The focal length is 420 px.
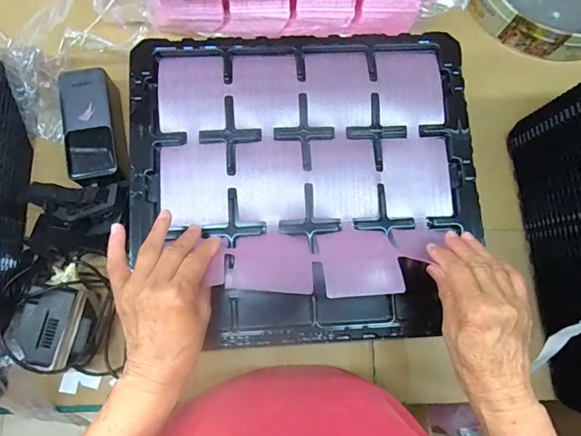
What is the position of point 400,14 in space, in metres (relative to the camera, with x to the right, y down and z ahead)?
(0.134, -0.250, 0.516)

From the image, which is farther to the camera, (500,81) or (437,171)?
(500,81)

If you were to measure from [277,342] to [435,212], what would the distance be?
0.215 m

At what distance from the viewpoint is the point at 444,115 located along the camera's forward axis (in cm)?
47.0

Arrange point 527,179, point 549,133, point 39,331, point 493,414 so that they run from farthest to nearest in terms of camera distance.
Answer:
point 527,179
point 549,133
point 39,331
point 493,414

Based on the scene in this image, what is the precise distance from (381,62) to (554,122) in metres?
0.194

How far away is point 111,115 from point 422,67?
1.166 ft

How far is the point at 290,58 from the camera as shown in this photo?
47.1 centimetres

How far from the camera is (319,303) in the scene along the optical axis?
43.1cm

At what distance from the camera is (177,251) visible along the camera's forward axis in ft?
1.197

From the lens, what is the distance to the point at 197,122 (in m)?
0.458

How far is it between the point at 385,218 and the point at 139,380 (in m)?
0.282

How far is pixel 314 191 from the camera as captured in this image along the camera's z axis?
0.449 metres

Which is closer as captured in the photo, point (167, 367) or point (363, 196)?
point (167, 367)

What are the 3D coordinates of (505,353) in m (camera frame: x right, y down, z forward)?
(0.170, 0.107, 0.333)

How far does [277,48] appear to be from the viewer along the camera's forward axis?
0.473 metres

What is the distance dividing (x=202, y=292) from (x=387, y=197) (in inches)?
8.76

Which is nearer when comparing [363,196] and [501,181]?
[363,196]

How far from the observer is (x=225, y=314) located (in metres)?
0.431

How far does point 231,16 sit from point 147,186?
237 mm

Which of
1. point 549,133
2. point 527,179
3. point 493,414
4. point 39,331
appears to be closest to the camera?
point 493,414

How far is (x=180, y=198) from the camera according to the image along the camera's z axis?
0.446 metres

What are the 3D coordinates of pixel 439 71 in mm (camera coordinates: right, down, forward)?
(168, -165, 476)
